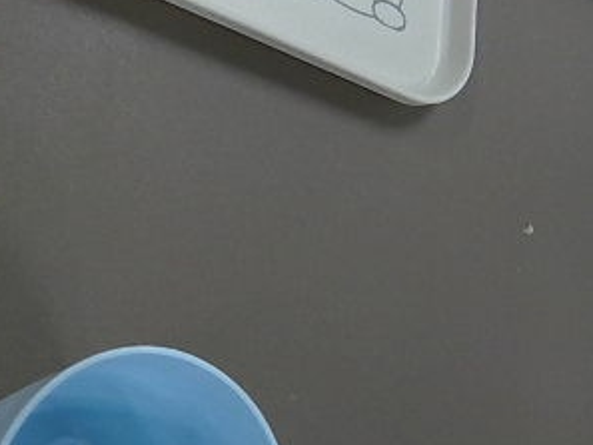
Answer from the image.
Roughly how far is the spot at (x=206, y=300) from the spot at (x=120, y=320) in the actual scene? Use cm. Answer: roughly 3.3 cm
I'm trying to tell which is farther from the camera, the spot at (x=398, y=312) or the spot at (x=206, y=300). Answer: the spot at (x=398, y=312)
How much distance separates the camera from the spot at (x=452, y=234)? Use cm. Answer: roughly 39.4 cm
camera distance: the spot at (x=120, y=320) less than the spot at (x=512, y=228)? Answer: yes
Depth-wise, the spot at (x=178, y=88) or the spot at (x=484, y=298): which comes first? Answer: the spot at (x=178, y=88)
